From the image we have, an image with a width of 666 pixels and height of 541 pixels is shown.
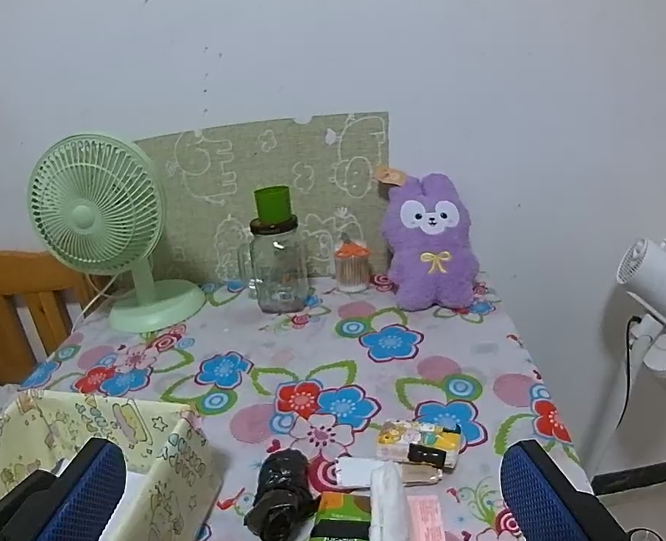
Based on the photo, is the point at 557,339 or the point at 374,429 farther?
the point at 557,339

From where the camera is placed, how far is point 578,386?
2.906 feet

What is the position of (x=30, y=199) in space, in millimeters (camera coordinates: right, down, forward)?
(-446, -116, 561)

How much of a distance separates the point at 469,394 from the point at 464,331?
14.2 cm

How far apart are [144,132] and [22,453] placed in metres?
0.59

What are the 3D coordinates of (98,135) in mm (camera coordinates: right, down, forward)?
(-309, -188, 530)

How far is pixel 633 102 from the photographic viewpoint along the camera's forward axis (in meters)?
0.66

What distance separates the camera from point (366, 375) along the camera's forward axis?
1.746 feet

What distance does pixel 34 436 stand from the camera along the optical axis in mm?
357

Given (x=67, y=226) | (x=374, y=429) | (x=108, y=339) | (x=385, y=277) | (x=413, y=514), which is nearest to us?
(x=413, y=514)

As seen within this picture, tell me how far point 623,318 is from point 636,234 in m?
0.18

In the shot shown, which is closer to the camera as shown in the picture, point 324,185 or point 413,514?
point 413,514

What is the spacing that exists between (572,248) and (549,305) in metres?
0.12

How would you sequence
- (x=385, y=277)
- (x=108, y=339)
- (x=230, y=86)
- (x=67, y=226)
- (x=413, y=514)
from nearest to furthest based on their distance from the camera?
(x=413, y=514), (x=67, y=226), (x=108, y=339), (x=230, y=86), (x=385, y=277)

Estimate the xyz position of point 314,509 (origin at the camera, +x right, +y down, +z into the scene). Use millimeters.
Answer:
(-14, 196, 336)

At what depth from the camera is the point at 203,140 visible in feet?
2.46

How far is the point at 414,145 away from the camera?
2.408 ft

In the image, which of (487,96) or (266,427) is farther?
(487,96)

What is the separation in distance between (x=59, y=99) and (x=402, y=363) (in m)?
0.78

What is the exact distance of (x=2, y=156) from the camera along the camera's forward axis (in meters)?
0.76

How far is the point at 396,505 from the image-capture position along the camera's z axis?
0.26 m

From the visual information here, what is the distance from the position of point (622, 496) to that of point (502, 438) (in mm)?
1055

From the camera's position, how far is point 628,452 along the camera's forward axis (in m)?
0.99
